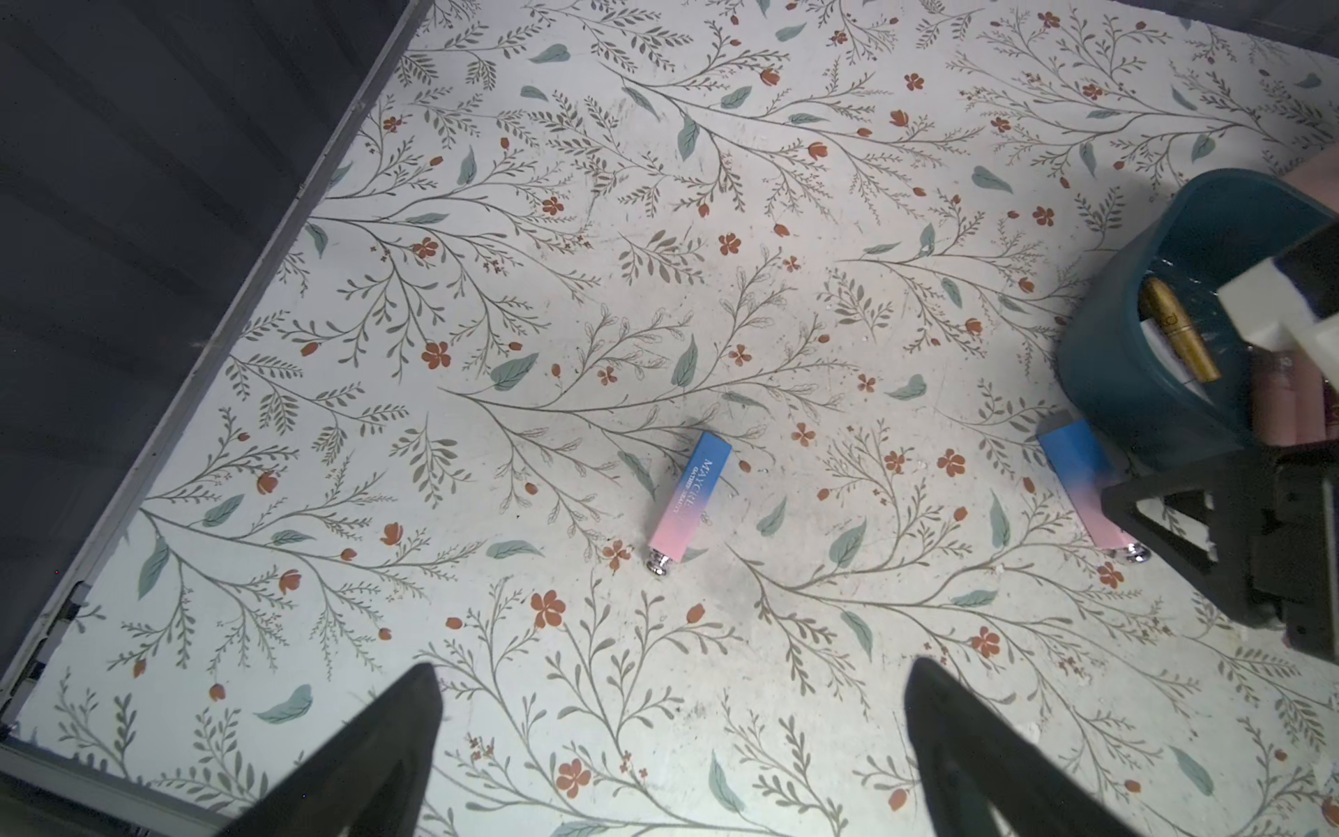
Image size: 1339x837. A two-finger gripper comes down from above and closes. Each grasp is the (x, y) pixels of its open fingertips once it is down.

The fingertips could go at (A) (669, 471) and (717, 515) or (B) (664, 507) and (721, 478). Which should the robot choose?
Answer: A

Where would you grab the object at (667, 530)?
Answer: [[655, 489], [718, 523]]

